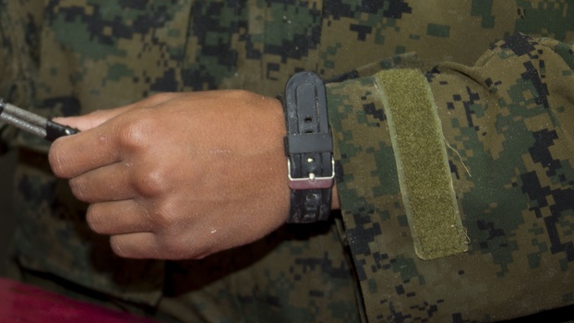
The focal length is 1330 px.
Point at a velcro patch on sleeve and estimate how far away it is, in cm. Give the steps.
Location: (422, 163)
Endpoints: (398, 69), (444, 256)
Size in the image = √((444 - 398)² + (256 - 69)²) = 193 px
Physical size ≈ 8.6 cm
Depth = focal length × physical size / size in the image = 1330 × 8.6 / 193 = 59.3 cm
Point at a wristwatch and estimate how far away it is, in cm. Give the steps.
Location: (308, 149)
Endpoints: (304, 73), (312, 221)
Size in the image = √((312 - 304)² + (221 - 73)²) = 148 px
Physical size ≈ 6.7 cm
Depth = focal length × physical size / size in the image = 1330 × 6.7 / 148 = 60.2 cm
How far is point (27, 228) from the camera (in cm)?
79.1
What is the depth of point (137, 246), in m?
0.621
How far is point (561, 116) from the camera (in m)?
0.589
